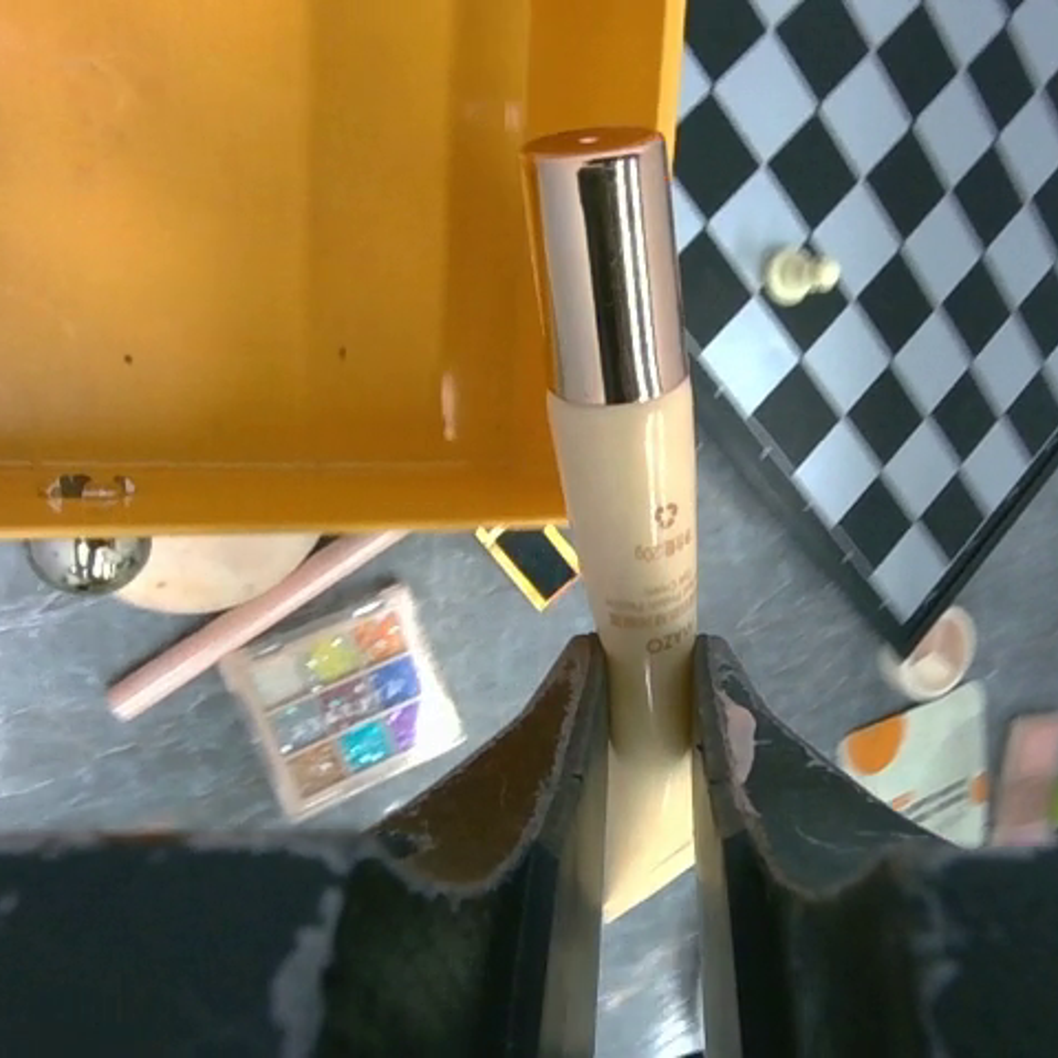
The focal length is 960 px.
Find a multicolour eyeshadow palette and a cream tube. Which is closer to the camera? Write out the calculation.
Multicolour eyeshadow palette: at (338, 688), depth ≈ 35.2 cm
Cream tube: at (596, 166), depth ≈ 9.2 cm
Comparison: 9.2 < 35.2
Closer: cream tube
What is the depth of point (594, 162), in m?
0.09
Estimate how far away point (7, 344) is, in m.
0.21
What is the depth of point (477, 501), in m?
0.24
